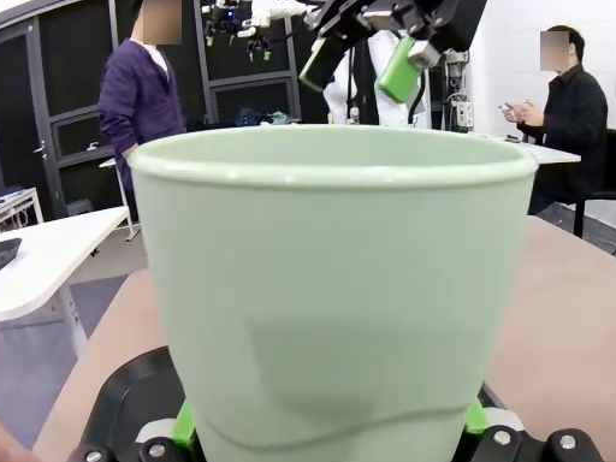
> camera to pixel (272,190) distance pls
5.6 cm
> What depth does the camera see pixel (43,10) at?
351.8 cm
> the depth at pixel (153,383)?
31.6 cm
